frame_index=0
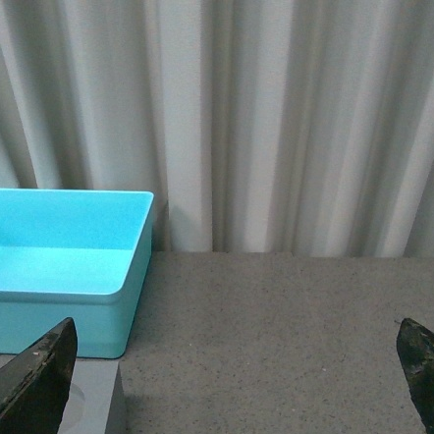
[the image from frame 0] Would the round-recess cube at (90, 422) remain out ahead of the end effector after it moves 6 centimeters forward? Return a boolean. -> true
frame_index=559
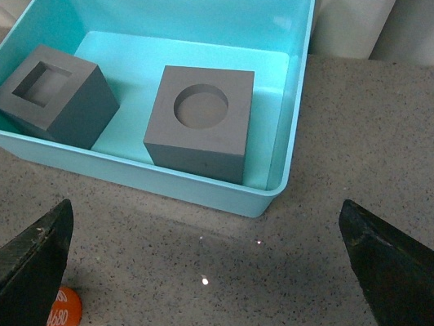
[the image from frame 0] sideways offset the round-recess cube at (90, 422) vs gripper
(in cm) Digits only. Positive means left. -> +8.6
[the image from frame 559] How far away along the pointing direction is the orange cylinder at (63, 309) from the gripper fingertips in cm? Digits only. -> 8.9
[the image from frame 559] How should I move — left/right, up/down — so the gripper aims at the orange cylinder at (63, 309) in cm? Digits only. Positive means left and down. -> [+10.4, +20.0]
